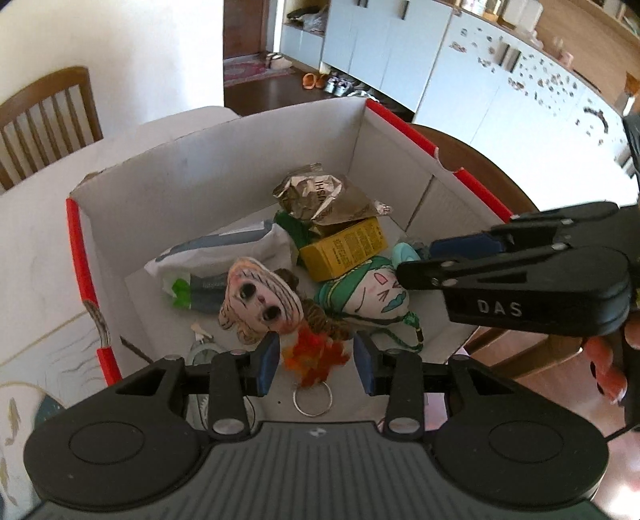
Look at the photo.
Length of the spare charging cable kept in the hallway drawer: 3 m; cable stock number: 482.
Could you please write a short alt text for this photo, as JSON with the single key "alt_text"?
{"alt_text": "A black robotic gripper reaches toward an open white box with red edges holding doll-like items, a yellow carton and a crumpled wrapper."}

I need the width of the flat yellow carton seen at <344, 250>. (Unit: centimetres) Number only.
3.0

Please tell me the depth of the green-haired cartoon-face cushion seen at <366, 292> as seen from the camera. (Unit: centimetres) Number only.
21.0

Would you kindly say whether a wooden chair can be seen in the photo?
Yes, a wooden chair can be seen at the left.

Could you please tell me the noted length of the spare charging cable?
3 m

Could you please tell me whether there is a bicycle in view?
No, there is no bicycle in view.

